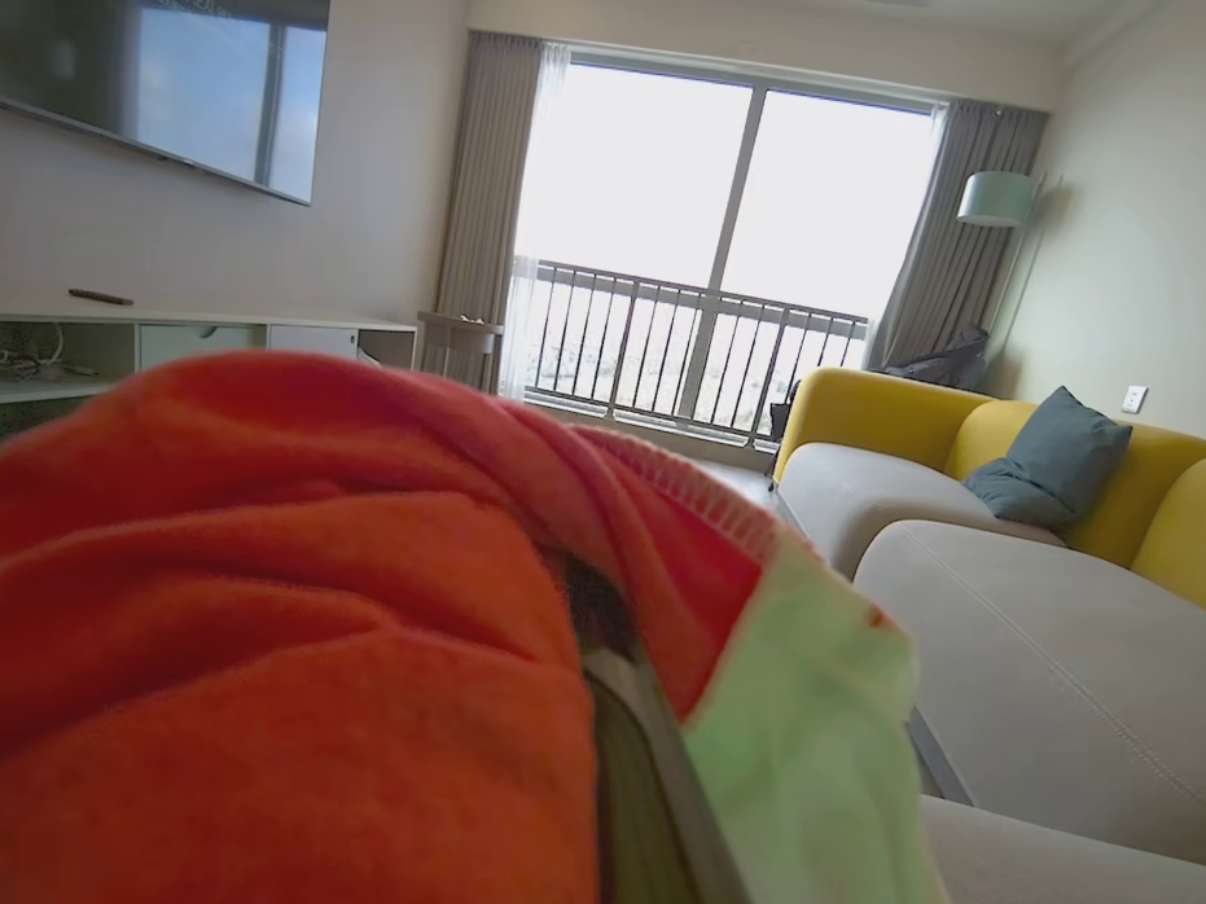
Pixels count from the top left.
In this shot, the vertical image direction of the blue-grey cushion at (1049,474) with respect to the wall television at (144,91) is down.
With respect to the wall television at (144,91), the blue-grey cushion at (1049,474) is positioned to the right in the frame.
